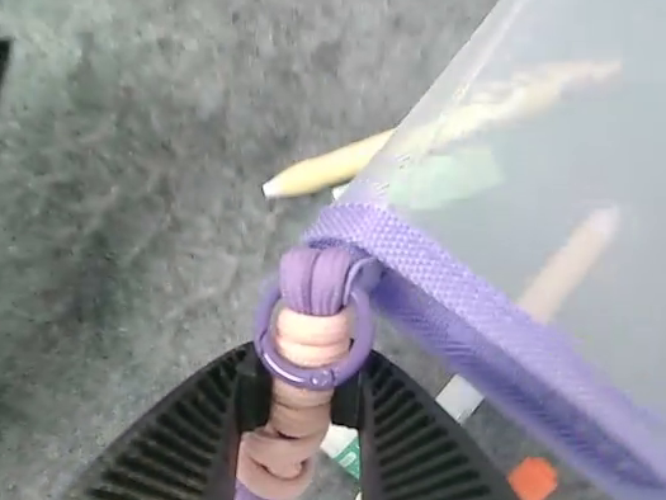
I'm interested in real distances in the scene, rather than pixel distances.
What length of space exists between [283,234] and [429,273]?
0.333ft

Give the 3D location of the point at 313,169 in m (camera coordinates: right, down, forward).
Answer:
(-0.007, -0.029, 0.209)

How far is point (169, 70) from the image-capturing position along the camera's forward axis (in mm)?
223

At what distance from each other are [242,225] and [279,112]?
0.151 ft

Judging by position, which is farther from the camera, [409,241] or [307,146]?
[307,146]

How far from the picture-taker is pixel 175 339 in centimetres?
20.8

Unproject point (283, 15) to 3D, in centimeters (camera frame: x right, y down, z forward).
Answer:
(-1.9, -9.1, 22.7)

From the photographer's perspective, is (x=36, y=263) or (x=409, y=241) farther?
(x=36, y=263)

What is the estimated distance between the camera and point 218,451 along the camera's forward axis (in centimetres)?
9.4

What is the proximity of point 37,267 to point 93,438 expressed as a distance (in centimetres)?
6.5

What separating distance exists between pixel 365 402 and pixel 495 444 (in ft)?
0.40

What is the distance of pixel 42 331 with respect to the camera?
0.21m

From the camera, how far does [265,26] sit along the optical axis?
226 mm

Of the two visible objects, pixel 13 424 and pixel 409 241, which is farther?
pixel 13 424

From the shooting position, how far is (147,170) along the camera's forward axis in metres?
0.22

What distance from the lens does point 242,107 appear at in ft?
0.73

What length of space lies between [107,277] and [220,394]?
0.12 meters

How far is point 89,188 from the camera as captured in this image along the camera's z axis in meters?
0.22

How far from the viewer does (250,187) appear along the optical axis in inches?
8.55

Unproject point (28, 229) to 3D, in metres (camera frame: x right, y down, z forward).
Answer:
(-0.112, -0.008, 0.213)

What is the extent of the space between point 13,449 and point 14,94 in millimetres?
131
